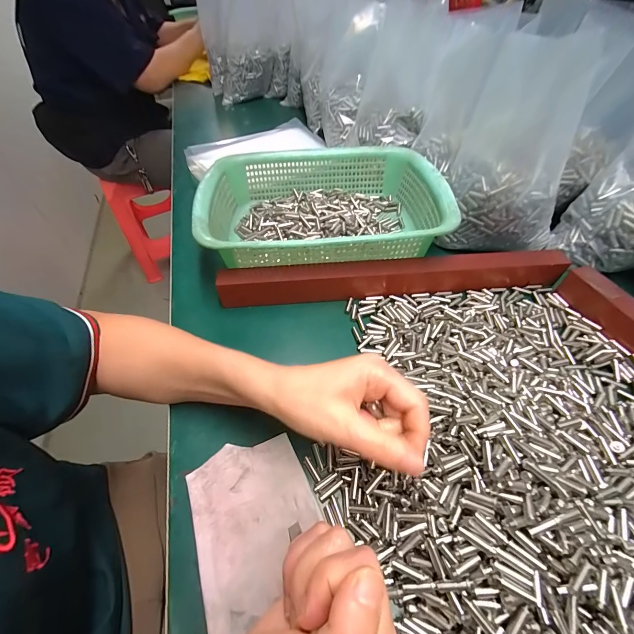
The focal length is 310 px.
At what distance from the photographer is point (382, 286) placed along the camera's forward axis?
369mm

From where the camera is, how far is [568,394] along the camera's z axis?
265mm

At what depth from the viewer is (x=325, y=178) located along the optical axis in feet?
1.554

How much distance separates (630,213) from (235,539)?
48.6 centimetres

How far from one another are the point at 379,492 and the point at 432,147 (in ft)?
1.445

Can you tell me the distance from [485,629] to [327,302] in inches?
11.10

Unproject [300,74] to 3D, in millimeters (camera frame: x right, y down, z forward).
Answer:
(-37, -544, 693)

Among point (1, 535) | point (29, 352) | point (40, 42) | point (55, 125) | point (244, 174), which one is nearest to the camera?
point (1, 535)

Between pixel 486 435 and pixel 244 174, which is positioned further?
pixel 244 174

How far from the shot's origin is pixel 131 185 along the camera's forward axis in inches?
44.25

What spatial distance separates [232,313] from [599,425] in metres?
0.355

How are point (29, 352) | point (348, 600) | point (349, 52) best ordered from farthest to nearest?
point (349, 52) > point (29, 352) > point (348, 600)

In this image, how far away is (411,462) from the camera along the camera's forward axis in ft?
0.567

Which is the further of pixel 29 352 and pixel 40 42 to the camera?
pixel 40 42

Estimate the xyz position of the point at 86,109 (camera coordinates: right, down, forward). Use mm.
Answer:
(-671, -604, 899)

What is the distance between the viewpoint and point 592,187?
37.4 cm

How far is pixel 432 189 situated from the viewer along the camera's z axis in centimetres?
38.7

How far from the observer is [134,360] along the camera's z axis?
247mm

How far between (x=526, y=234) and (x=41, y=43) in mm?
1145

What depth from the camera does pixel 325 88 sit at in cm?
58.7

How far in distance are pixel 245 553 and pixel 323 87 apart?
71.5 cm

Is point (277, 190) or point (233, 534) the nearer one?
point (233, 534)

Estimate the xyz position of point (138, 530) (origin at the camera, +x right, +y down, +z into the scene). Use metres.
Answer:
(-0.213, 0.255, 0.369)
